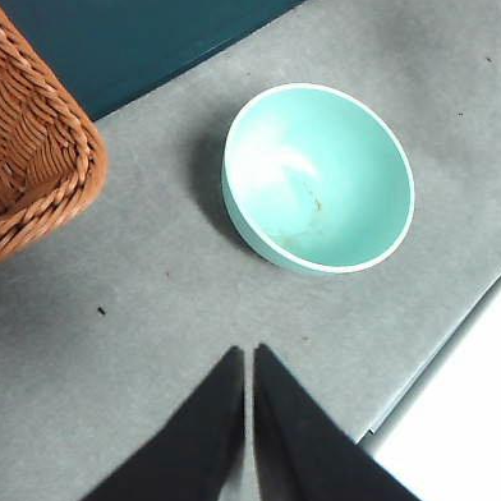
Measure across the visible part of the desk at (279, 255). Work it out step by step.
Real size ~ 24.8 cm
Edges: (129, 105), (405, 381)
Size in the image = sqrt((405 - 129)**2 + (381 - 105)**2) = 390 px
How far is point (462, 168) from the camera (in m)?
0.448
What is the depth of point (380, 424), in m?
0.352
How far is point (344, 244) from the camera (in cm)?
37.2
